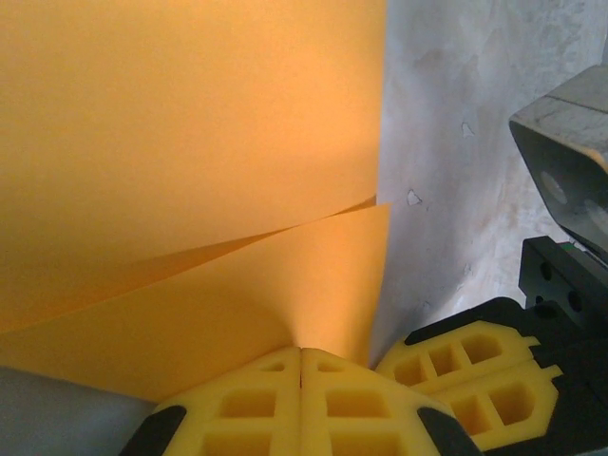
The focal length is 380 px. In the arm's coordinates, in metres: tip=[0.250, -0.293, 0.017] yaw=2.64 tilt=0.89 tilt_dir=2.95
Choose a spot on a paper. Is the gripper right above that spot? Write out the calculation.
Paper: pixel (300, 287)
Spot straight below the gripper: (290, 362)
Error right in the picture ≈ 0.001 m
Error up in the picture ≈ 0.020 m
Picture right, in the arm's axes = (cos(yaw), sin(yaw)) = (cos(2.64), sin(2.64)) = (-0.877, 0.481)
Picture up, in the arm's axes = (-sin(yaw), cos(yaw)) = (-0.481, -0.877)
Move = error right × picture right + error up × picture up = 0.001 × (-0.877, 0.481) + 0.020 × (-0.481, -0.877) = (-0.010, -0.017) m
New position = tip + move = (0.250, -0.293) + (-0.010, -0.017) = (0.240, -0.310) m
Length of the move = √((-0.010)² + (-0.017)²) = 0.01972 m
Lined up (within 0.02 m)? 0.01972 < 0.02, so yes
